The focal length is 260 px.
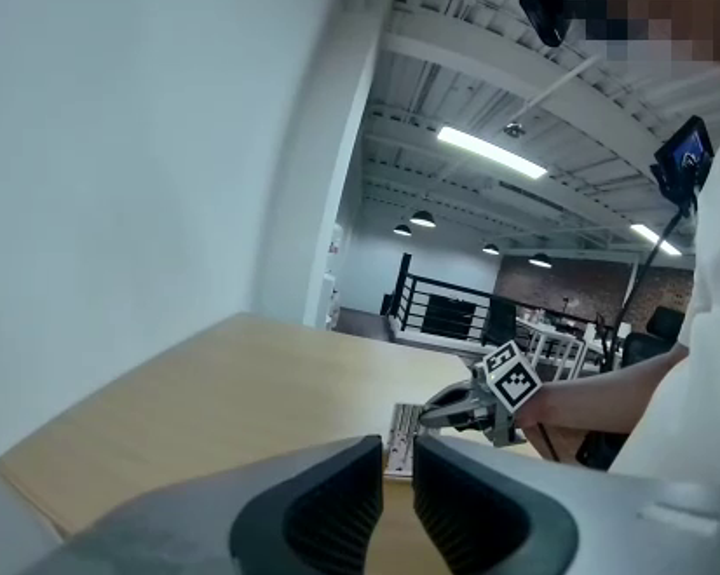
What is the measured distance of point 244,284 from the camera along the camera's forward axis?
1.17m

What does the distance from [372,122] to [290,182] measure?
8.829 feet

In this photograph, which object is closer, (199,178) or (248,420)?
(248,420)

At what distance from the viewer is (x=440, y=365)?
0.99 metres

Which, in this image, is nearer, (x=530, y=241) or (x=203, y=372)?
(x=203, y=372)

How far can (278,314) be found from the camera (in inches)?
56.56

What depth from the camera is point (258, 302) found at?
1.40m

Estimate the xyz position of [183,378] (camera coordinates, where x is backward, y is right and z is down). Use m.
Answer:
(-0.545, -0.415, 0.208)

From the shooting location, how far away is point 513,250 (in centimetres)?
417.1

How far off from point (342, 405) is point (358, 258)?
399.2 centimetres

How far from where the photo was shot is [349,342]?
41.16 inches

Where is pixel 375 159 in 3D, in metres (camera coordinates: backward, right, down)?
(-4.263, 0.238, -2.187)

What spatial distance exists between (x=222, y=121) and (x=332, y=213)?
0.91 m

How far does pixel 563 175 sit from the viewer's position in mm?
2872

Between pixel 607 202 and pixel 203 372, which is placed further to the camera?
pixel 607 202

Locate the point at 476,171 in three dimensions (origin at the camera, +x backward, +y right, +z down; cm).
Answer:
(-357.2, 172.1, -177.3)

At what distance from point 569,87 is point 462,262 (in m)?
3.03

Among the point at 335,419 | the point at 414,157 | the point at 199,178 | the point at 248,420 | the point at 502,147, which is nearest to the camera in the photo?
the point at 248,420

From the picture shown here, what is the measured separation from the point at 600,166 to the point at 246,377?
3969mm

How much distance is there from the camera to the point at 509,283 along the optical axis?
4212mm

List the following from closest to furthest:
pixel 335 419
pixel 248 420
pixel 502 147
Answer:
pixel 248 420, pixel 335 419, pixel 502 147

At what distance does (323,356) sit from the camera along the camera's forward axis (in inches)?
34.08

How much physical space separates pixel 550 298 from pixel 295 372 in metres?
4.56
